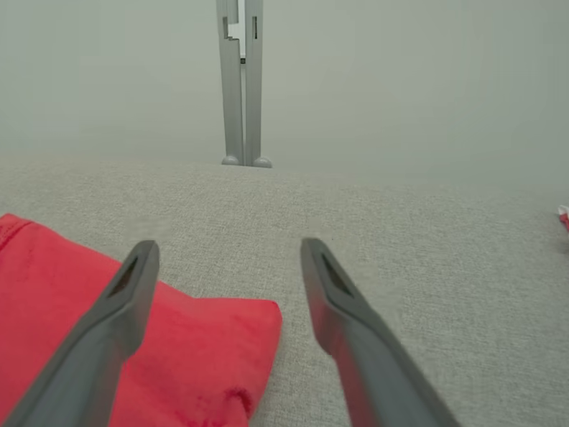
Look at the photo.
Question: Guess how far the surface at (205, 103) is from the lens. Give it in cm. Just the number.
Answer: 70.7

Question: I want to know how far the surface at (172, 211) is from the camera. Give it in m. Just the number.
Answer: 0.327

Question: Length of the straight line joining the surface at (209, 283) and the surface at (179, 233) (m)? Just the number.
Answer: 0.069

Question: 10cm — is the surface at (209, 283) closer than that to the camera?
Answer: Nope.

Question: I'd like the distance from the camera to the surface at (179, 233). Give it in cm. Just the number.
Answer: 29.9

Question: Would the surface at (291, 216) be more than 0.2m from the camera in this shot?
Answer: Yep.

